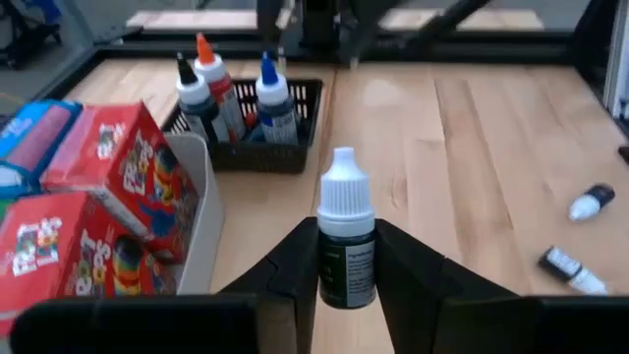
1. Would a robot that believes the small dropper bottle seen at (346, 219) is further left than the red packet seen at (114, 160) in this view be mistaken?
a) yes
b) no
a)
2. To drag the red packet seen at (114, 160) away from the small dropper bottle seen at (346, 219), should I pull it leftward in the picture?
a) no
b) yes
b)
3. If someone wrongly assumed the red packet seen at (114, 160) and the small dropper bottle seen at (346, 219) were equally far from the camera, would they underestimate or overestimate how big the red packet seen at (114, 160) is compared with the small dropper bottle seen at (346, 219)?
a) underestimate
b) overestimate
a)
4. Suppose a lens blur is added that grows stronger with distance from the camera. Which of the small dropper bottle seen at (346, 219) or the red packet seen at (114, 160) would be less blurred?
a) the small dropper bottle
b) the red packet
a)
